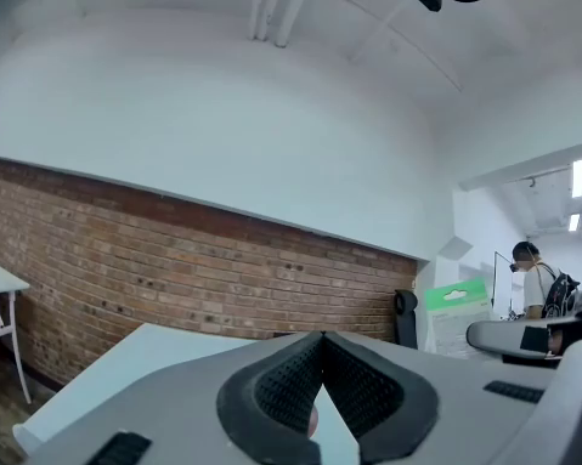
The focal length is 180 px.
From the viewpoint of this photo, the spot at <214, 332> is 87.5 centimeters away.
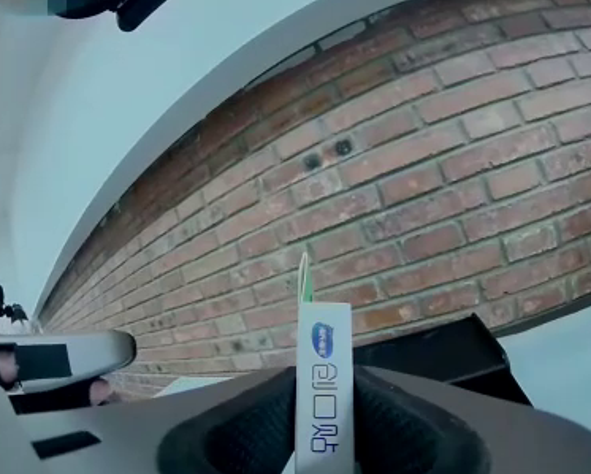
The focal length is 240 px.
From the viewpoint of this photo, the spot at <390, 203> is 41.7 centimeters away.
